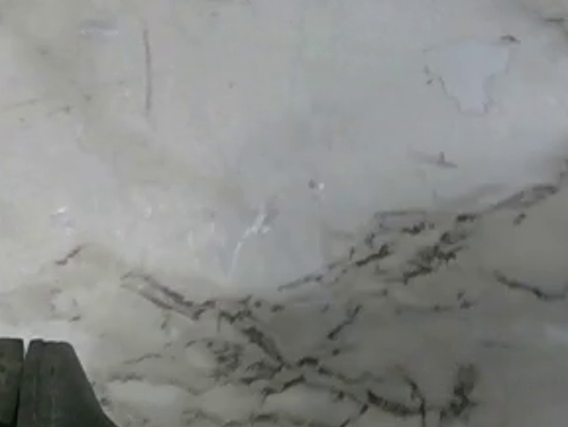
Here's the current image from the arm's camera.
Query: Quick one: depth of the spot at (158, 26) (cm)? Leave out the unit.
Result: 19.8
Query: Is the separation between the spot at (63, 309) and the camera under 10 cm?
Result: no
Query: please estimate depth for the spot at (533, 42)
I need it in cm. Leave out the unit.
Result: 18.1
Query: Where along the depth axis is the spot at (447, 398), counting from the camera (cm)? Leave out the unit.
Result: 18.5
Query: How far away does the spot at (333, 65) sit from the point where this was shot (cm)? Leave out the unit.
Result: 18.9
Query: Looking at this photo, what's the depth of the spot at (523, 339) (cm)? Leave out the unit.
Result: 18.1
